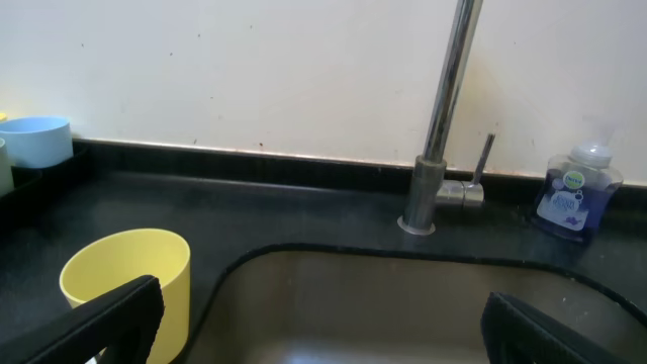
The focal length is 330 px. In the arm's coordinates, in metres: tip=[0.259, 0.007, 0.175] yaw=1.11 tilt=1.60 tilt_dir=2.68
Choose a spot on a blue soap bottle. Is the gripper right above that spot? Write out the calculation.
Blue soap bottle: at (574, 192)
Spot straight below the gripper: below the image
Gap right in the image ≈ 0.304 m
Gap up in the image ≈ 0.286 m
Image right, in the arm's axes = (cos(yaw), sin(yaw)) = (cos(1.11), sin(1.11)) = (0.445, 0.896)
Image up, in the arm's axes = (-sin(yaw), cos(yaw)) = (-0.896, 0.445)
Move = gap right × image right + gap up × image up = 0.304 × (0.445, 0.896) + 0.286 × (-0.896, 0.445) = (-0.121, 0.400) m
Goal = tip + move = (0.259, 0.007) + (-0.121, 0.400) = (0.138, 0.407) m
Distance to move = √((-0.121)² + 0.400²) = 0.418 m
Lined up (within 0.02 m)? 0.418 ≥ 0.02, so no
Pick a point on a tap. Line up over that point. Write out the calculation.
Tap: at (444, 120)
Spot straight below the gripper: below the image
Gap right in the image ≈ 0.126 m
Gap up in the image ≈ 0.280 m
Image right, in the arm's axes = (cos(yaw), sin(yaw)) = (cos(1.11), sin(1.11)) = (0.445, 0.896)
Image up, in the arm's axes = (-sin(yaw), cos(yaw)) = (-0.896, 0.445)
Move = gap right × image right + gap up × image up = 0.126 × (0.445, 0.896) + 0.280 × (-0.896, 0.445) = (-0.195, 0.237) m
Goal = tip + move = (0.259, 0.007) + (-0.195, 0.237) = (0.064, 0.244) m
Distance to move = √((-0.195)² + 0.237²) = 0.307 m
Lined up before the move (within 0.02 m)? 0.307 ≥ 0.02, so no
